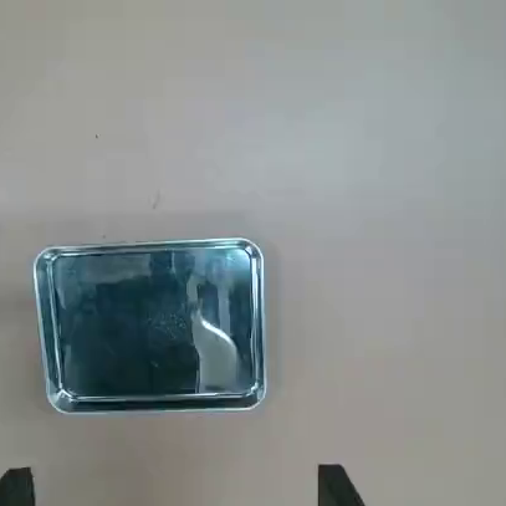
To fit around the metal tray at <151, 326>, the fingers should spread 27 centimeters.
